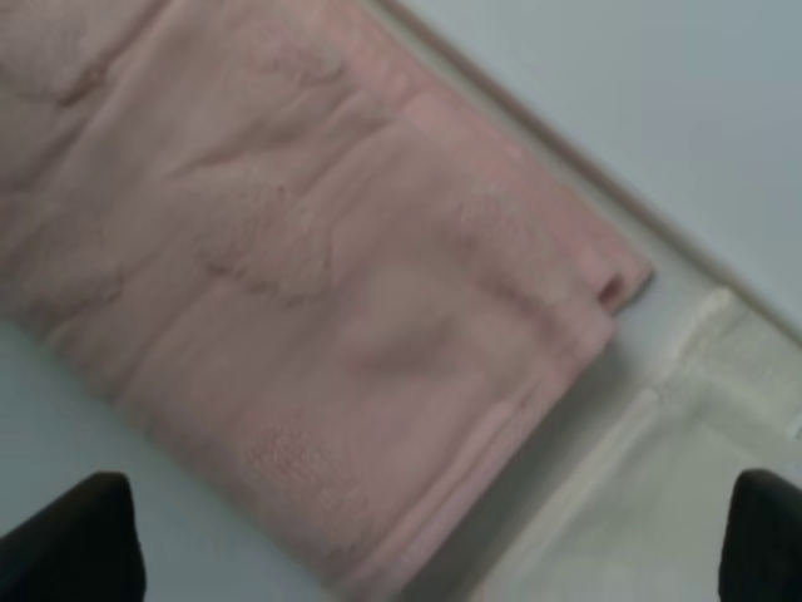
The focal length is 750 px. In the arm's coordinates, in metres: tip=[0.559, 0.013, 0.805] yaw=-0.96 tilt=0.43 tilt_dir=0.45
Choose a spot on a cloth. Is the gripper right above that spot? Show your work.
Cloth: pixel (633, 527)
Spot straight below the gripper: (393, 430)
Gap right in the picture ≈ 0.068 m
Gap up in the picture ≈ -0.030 m
Picture right, in the arm's axes = (cos(yaw), sin(yaw)) = (cos(-0.96), sin(-0.96)) = (0.574, -0.819)
Picture up, in the arm's axes = (-sin(yaw), cos(yaw)) = (0.819, 0.574)
Move = gap right * picture right + gap up * picture up = 0.068 * (0.574, -0.819) + (-0.030) * (0.819, 0.574) = (0.014, -0.073) m
Target = tip + move = (0.559, 0.013) + (0.014, -0.073) = (0.573, -0.060) m
Length of the move = sqrt(0.014^2 + (-0.073)^2) = 0.074 m
Lined up (within 0.02 m)? 0.074 >= 0.02, so no
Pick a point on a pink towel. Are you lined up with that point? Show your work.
Pink towel: pixel (338, 312)
Spot straight below the gripper: (393, 430)
Gap right in the picture ≈ -0.014 m
Gap up in the picture ≈ 0.032 m
Picture right, in the arm's axes = (cos(yaw), sin(yaw)) = (cos(-0.96), sin(-0.96)) = (0.574, -0.819)
Picture up, in the arm's axes = (-sin(yaw), cos(yaw)) = (0.819, 0.574)
Move = gap right * picture right + gap up * picture up = -0.014 * (0.574, -0.819) + 0.032 * (0.819, 0.574) = (0.018, 0.030) m
Target = tip + move = (0.559, 0.013) + (0.018, 0.030) = (0.577, 0.043) m
Length of the move = sqrt(0.018^2 + 0.030^2) = 0.035 m
Lined up (within 0.02 m)? 0.035 >= 0.02, so no
